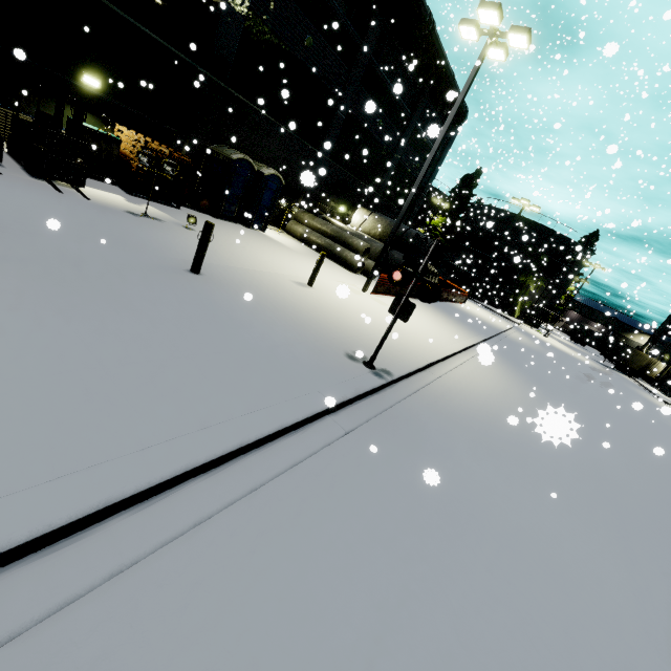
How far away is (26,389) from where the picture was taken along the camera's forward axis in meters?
3.00

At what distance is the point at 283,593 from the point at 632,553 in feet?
20.9

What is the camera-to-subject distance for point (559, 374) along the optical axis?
66.0 feet

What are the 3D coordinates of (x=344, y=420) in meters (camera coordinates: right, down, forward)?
(0.14, 1.32, 5.19)

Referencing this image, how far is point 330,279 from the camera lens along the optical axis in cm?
1448

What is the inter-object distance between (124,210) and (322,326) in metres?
7.17

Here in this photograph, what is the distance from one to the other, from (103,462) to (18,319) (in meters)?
2.32

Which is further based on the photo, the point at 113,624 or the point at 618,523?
the point at 618,523

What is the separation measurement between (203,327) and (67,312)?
1.74 metres

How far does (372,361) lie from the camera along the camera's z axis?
705 cm

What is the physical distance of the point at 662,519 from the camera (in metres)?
7.50

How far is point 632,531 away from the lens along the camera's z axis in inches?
251

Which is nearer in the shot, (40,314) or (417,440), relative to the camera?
(40,314)

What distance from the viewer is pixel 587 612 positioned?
13.1 ft

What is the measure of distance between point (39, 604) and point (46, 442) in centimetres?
114

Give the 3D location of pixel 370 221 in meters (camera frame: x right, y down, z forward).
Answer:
(2.55, -8.26, 24.36)

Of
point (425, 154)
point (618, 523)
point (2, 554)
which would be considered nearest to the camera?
point (2, 554)

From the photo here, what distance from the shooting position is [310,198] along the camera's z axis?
21.7 meters

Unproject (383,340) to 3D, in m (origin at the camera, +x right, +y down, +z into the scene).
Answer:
(0.98, 0.10, 6.89)

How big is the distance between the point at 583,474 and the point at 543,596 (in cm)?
513

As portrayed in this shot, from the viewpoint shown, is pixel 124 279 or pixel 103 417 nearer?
pixel 103 417

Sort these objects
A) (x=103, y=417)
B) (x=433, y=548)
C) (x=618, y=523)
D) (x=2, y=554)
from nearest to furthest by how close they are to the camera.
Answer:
(x=2, y=554) < (x=103, y=417) < (x=433, y=548) < (x=618, y=523)

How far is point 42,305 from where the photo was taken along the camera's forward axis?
4137mm
